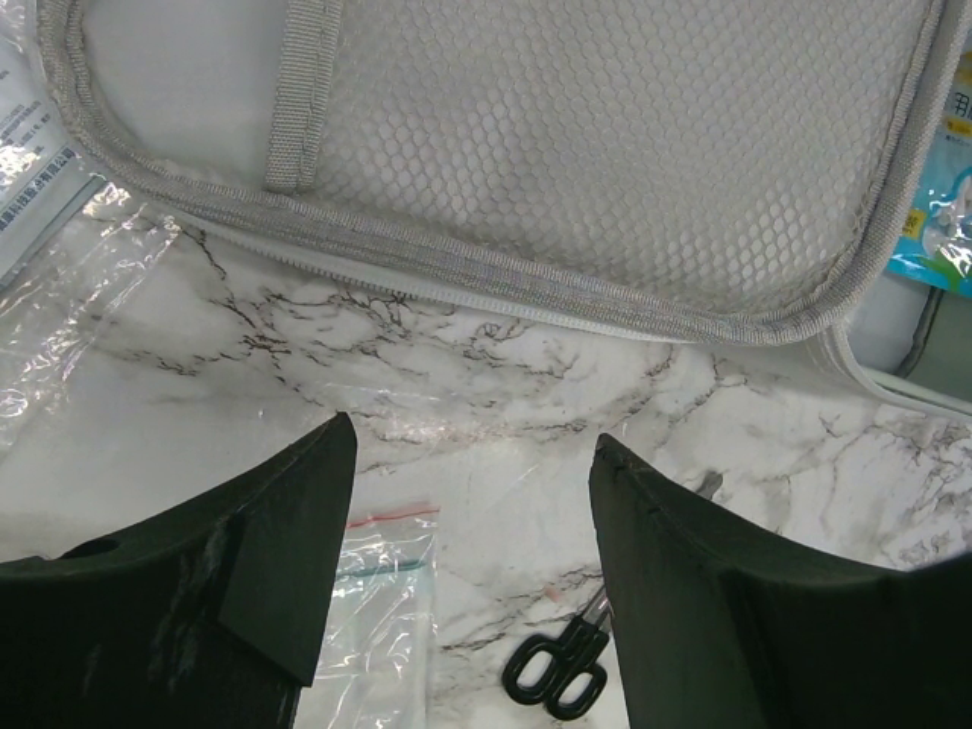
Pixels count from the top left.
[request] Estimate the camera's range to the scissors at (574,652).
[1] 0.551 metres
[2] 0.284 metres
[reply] [2]
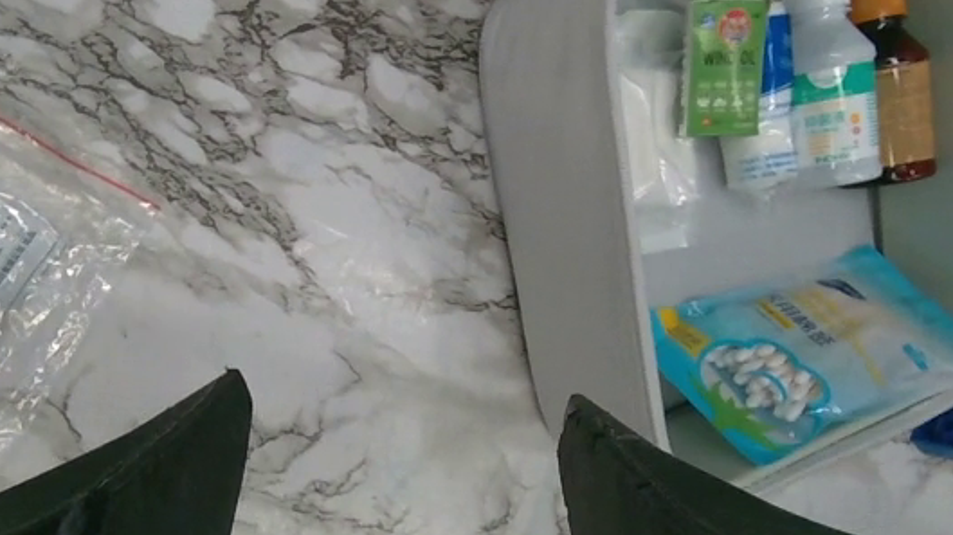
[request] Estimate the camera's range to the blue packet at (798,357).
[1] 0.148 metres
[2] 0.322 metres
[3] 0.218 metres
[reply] [2]
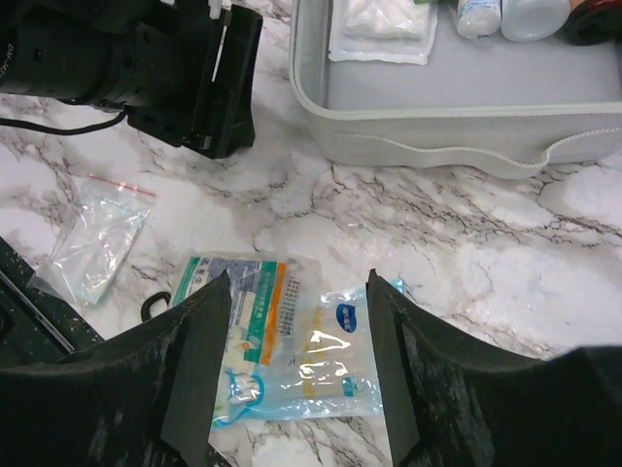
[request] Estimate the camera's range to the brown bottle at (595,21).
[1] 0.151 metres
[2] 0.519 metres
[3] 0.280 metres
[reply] [3]
